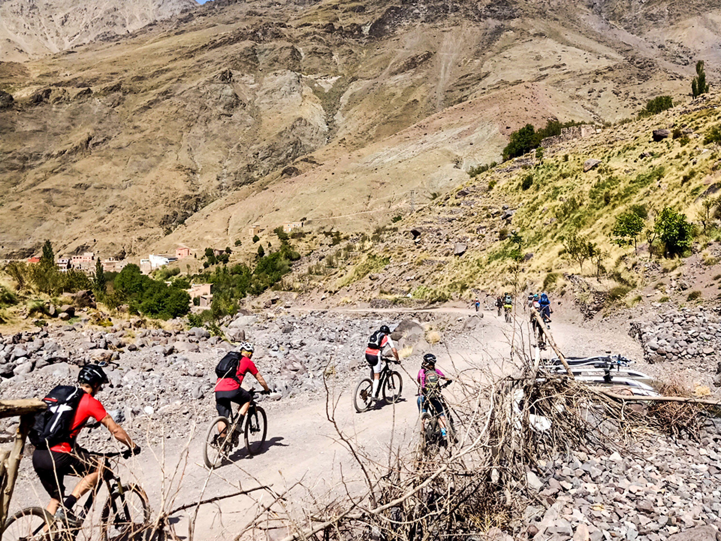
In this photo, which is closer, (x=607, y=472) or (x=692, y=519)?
(x=692, y=519)

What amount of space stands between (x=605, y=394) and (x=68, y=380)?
32.7 feet

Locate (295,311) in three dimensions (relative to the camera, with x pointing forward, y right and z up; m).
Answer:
(33.47, -4.41, -2.75)

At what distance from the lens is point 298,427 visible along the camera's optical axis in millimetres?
9453

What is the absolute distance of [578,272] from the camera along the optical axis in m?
23.0

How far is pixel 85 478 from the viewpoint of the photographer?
431 centimetres

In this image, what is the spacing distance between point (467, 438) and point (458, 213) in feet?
124

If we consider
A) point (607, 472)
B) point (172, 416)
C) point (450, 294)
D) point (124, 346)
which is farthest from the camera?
point (450, 294)

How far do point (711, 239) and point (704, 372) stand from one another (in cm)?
1059

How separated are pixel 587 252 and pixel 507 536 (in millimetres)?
21933

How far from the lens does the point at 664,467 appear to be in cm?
530

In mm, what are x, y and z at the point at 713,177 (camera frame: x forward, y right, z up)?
(22781, 16238, 4281)

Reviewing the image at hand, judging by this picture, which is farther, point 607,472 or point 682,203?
point 682,203

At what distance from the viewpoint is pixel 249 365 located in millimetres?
7438

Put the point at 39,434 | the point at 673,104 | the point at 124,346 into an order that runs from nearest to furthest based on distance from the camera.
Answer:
the point at 39,434, the point at 124,346, the point at 673,104

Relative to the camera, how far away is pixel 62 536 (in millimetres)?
3002

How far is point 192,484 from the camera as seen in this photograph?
6891 millimetres

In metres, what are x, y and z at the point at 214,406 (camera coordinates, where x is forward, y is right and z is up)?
(10.59, -3.12, -2.91)

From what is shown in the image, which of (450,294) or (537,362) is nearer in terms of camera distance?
(537,362)

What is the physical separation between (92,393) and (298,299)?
120ft

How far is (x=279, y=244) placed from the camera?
68125 millimetres

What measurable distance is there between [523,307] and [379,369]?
44.7 ft

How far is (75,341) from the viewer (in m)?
12.5
